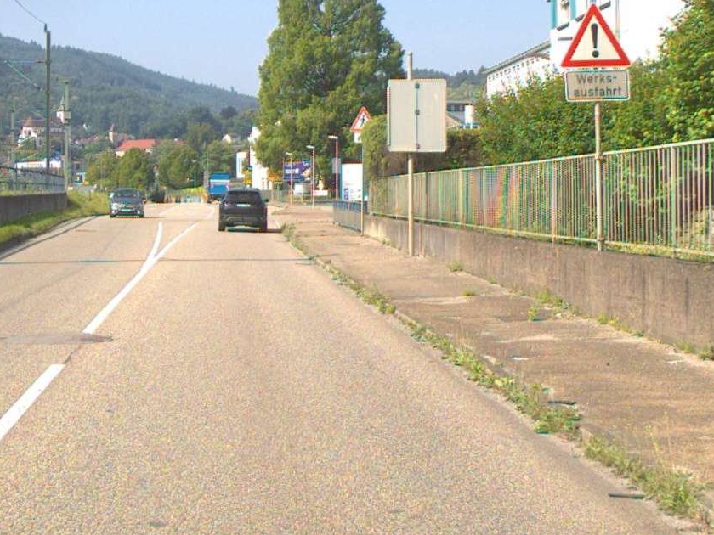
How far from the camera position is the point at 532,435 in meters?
9.21

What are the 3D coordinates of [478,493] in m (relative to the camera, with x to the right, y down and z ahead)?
(0.64, 1.14, 7.43)

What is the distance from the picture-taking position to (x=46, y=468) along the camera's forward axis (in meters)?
7.70

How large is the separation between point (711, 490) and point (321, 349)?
7124mm

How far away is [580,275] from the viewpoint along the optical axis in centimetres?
1695

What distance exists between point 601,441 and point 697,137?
7060 mm

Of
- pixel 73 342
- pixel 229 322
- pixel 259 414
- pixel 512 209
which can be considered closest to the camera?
pixel 259 414

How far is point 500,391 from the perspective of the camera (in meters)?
11.1

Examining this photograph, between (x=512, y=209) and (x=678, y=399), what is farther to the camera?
(x=512, y=209)

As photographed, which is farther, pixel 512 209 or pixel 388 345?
pixel 512 209

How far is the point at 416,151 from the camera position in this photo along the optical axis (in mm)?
30035

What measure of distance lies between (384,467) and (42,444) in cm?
212

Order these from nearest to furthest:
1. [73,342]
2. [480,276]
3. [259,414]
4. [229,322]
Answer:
[259,414] → [73,342] → [229,322] → [480,276]

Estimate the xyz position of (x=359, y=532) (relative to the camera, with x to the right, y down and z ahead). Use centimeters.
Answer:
(1, 117, 647)

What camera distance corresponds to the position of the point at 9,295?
20.5m

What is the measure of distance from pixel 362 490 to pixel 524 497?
85 centimetres

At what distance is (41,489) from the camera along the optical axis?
7.20 m

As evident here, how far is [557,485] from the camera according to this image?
7.68 meters

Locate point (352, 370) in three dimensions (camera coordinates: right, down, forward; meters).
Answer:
(-0.04, 0.88, 12.39)

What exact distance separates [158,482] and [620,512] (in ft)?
7.92

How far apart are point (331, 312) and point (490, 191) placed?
19.2 feet

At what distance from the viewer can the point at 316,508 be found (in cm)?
692

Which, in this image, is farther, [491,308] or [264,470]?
[491,308]
